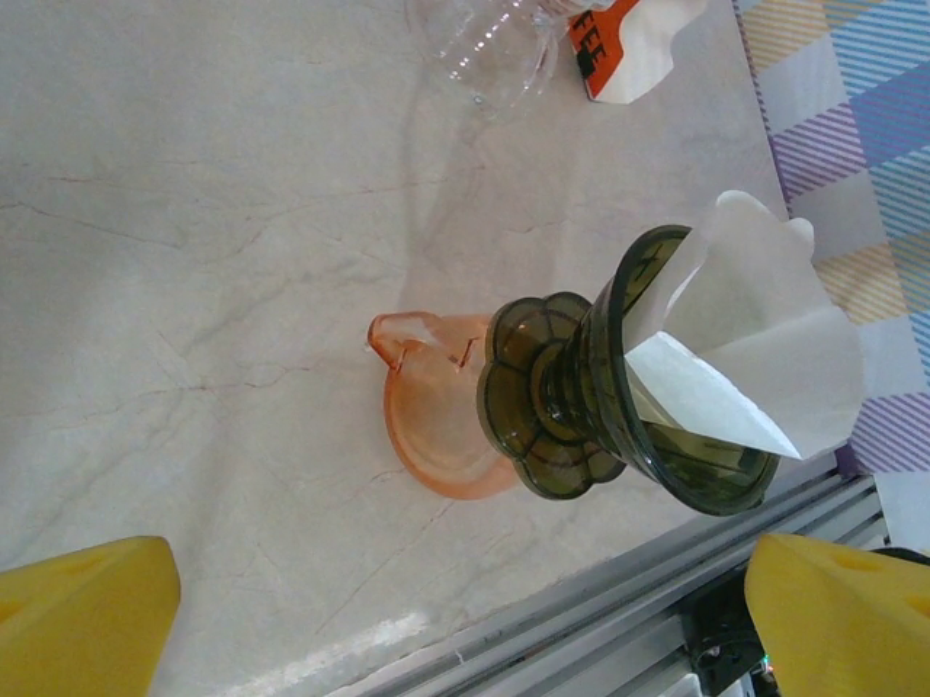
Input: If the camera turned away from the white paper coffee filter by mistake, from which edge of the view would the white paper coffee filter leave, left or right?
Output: right
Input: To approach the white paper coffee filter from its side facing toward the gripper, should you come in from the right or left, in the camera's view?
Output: left
